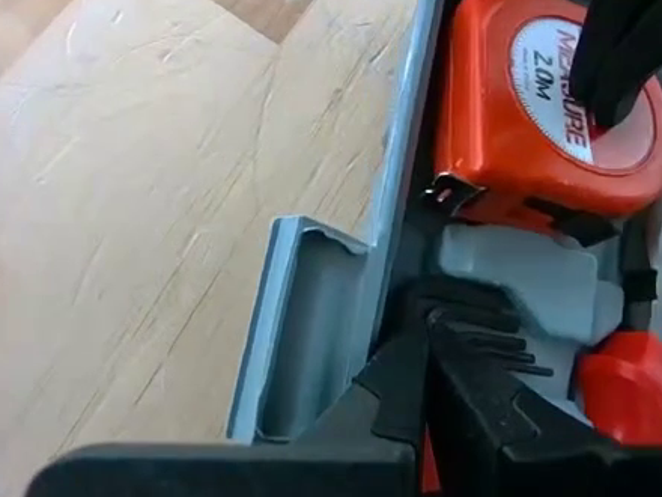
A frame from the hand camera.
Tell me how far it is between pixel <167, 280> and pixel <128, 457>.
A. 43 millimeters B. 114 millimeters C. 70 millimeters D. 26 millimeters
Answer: C.
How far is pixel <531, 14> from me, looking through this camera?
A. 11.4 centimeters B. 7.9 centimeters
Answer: A.
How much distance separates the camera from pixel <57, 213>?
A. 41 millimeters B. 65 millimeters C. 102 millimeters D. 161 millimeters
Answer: C.
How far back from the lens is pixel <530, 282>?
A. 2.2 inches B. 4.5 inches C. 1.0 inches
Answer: B.
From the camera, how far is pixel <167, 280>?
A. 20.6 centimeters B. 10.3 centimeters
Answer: B.
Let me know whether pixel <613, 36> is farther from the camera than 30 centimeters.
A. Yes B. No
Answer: B.
